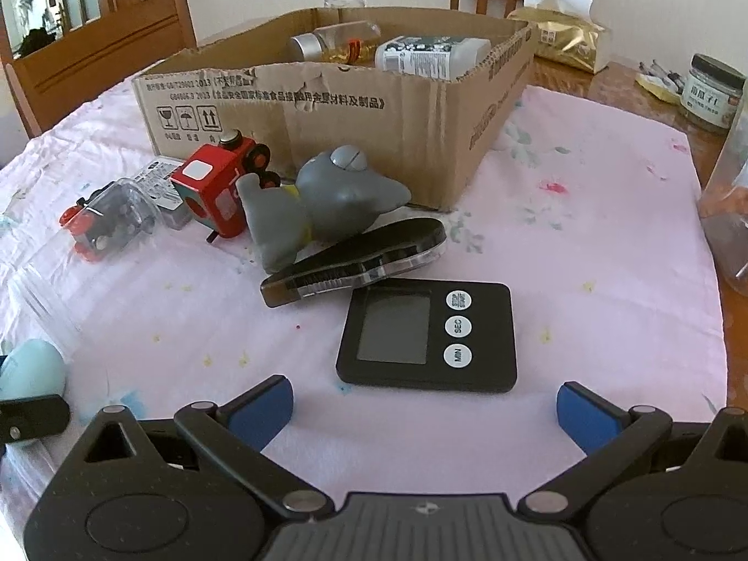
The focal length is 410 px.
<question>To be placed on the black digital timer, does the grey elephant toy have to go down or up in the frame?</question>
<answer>down</answer>
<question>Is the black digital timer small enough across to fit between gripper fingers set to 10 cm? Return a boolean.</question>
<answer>True</answer>
